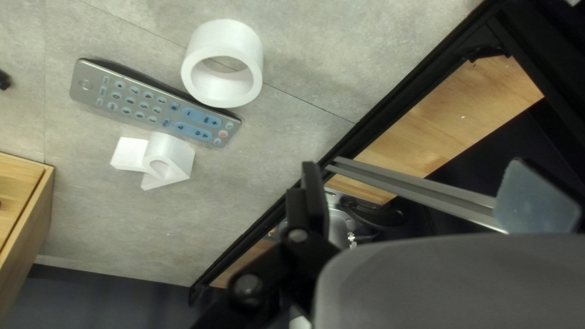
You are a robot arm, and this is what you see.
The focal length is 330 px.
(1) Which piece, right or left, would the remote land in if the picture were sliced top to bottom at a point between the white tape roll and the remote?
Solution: left
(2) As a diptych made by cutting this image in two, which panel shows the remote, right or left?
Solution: left
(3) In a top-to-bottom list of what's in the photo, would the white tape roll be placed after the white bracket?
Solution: no
